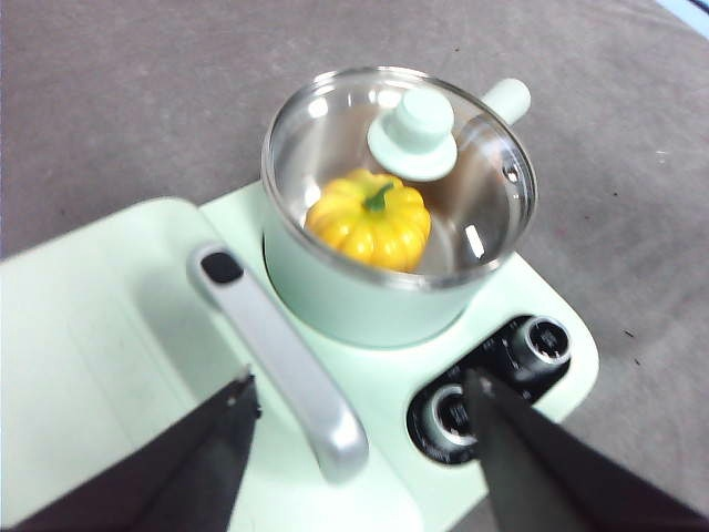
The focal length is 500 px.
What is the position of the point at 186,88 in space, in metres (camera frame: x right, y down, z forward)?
(-0.168, -0.170, 0.482)

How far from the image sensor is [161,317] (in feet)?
0.889

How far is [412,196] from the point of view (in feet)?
1.071

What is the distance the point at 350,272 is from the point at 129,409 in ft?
0.414

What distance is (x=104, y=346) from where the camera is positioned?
259mm

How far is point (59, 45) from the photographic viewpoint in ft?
1.580

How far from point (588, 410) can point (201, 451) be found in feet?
1.214

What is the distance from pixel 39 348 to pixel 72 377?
0.024 meters

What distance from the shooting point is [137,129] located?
44.7cm

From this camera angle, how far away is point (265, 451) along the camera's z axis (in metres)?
0.244

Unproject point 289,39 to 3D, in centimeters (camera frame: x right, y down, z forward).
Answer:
(-7.9, -24.6, 54.7)

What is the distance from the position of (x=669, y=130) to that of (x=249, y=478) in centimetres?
59.9

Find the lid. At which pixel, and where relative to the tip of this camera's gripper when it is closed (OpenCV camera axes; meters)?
(412,133), offset (0.024, -0.096, 0.127)

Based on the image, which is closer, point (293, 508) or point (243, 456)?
point (243, 456)

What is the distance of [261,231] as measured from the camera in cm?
34.6

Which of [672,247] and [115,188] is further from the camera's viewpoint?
[672,247]

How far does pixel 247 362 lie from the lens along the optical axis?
10.39 inches

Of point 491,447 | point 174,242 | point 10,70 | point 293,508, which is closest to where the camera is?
point 491,447
